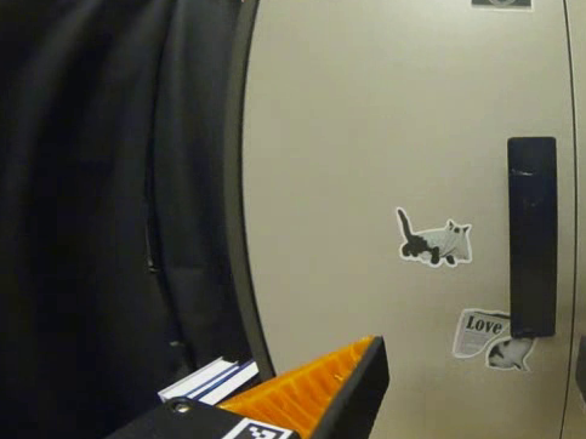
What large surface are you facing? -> I'm facing a plain, pale grey door with a black handle, like that of a cabinet or fridge.
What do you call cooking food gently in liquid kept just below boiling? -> Simmering
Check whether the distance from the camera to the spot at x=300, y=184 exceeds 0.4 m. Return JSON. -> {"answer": false}
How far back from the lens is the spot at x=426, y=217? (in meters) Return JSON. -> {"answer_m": 0.222}
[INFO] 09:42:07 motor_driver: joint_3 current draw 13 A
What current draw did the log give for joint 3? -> 13 A
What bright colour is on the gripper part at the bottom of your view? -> Orange
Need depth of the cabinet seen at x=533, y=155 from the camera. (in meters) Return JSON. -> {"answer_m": 0.179}
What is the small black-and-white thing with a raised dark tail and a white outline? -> It's a sticker of a cat.
